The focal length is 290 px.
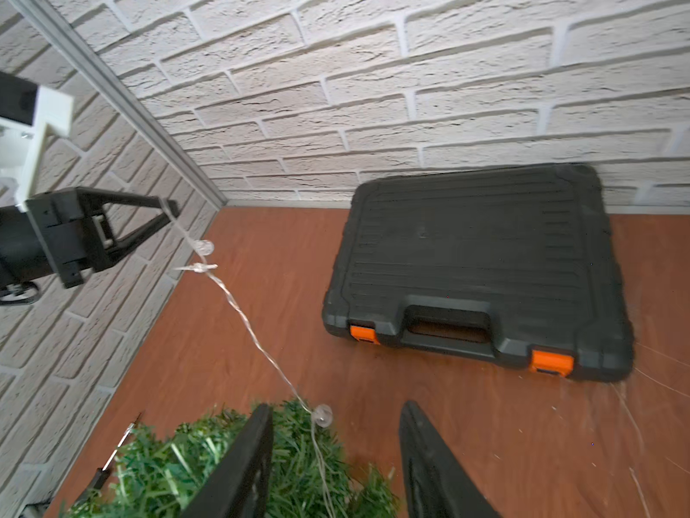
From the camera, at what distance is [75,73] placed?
0.558 m

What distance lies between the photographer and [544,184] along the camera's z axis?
1.350 ft

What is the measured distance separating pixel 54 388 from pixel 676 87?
41.59 inches

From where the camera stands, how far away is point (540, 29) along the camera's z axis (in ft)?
0.999

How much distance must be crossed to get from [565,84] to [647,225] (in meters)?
0.235

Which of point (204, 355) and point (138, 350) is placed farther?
point (138, 350)

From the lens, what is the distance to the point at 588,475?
32.0cm

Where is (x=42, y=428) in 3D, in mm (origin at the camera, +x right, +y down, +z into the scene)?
(-597, 312, 561)

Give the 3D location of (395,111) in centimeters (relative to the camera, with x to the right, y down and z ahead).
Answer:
(7.4, -20.5, 43.0)

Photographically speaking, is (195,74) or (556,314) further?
(195,74)

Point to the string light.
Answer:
[248,323]

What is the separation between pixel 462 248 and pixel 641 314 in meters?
0.221

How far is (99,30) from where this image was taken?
0.499 metres

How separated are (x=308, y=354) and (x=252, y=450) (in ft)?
1.406

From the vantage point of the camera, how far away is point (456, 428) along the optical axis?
0.377 meters

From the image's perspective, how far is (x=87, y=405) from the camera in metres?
0.623

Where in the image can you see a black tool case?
(476,251)

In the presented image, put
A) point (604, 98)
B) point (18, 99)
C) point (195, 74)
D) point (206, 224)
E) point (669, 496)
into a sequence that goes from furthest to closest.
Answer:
1. point (206, 224)
2. point (195, 74)
3. point (604, 98)
4. point (669, 496)
5. point (18, 99)

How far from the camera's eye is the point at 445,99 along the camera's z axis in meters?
0.393
